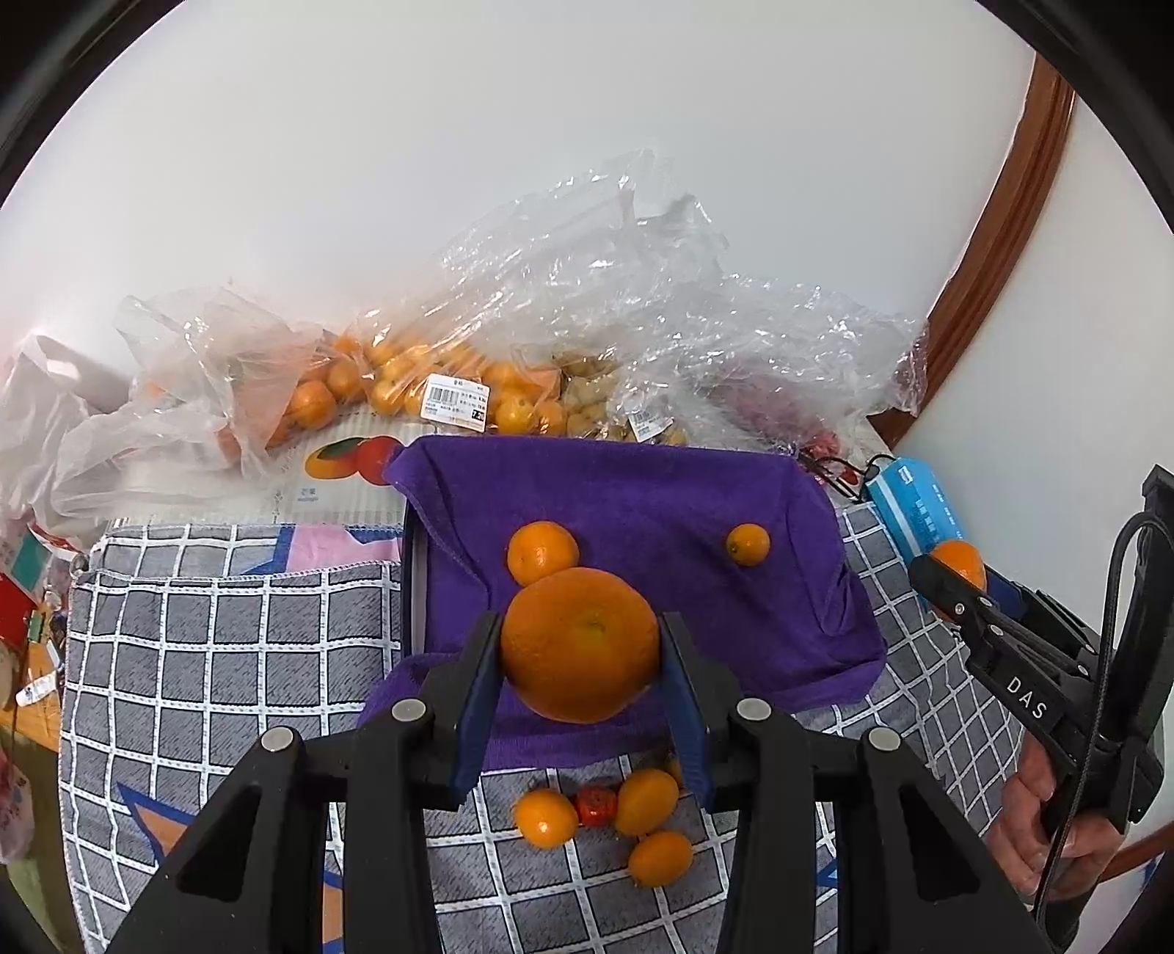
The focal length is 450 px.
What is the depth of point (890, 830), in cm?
4.2
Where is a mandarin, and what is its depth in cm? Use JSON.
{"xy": [541, 553], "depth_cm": 26.1}
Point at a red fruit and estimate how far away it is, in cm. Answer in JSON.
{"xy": [595, 805], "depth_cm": 19.9}
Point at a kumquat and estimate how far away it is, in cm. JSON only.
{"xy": [748, 544], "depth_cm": 31.6}
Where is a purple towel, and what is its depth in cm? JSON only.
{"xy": [660, 508], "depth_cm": 34.8}
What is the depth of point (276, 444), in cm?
29.9
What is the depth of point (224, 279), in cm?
27.4
